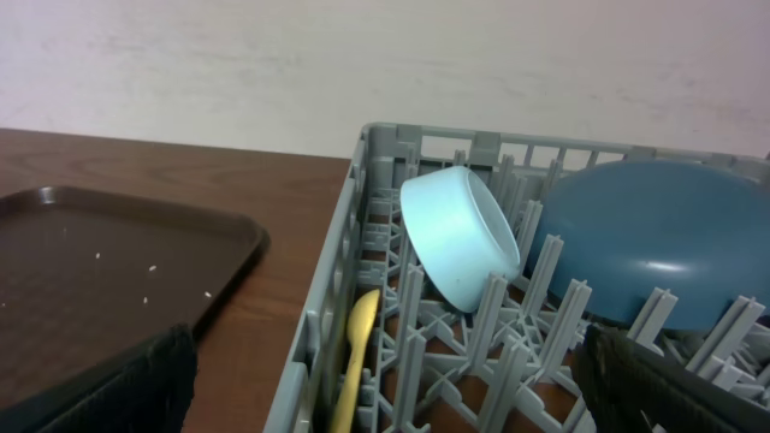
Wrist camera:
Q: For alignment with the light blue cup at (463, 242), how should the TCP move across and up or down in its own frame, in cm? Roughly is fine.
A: 5 cm to the right, 5 cm down
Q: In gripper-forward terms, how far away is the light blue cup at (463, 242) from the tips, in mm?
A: About 158 mm
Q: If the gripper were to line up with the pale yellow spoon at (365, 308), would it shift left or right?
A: Left
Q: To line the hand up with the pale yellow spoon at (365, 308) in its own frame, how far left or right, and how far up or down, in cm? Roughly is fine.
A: 1 cm to the left, 11 cm down
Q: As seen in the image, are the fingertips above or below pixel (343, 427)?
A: Above
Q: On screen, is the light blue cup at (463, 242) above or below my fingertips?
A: Above
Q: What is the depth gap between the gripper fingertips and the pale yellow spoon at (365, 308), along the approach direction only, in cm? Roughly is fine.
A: About 17 cm
